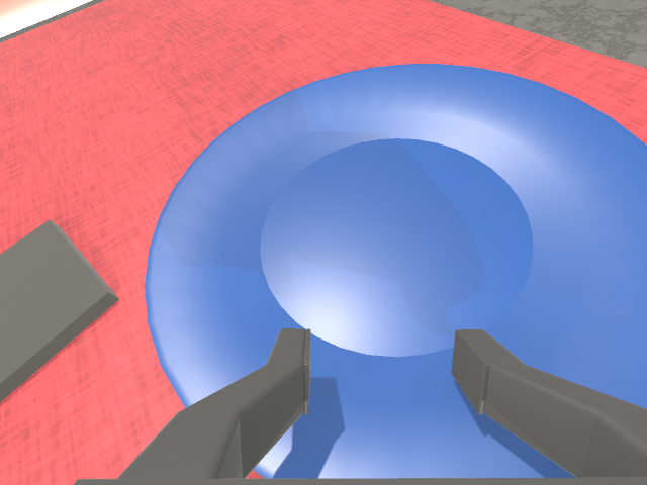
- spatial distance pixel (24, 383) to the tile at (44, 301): 3.9 cm
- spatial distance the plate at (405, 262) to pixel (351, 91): 12.3 cm
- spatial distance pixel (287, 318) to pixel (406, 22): 28.0 cm
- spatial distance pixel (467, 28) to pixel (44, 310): 34.2 cm
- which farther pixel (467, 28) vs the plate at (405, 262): pixel (467, 28)
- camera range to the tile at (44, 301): 17.0 cm
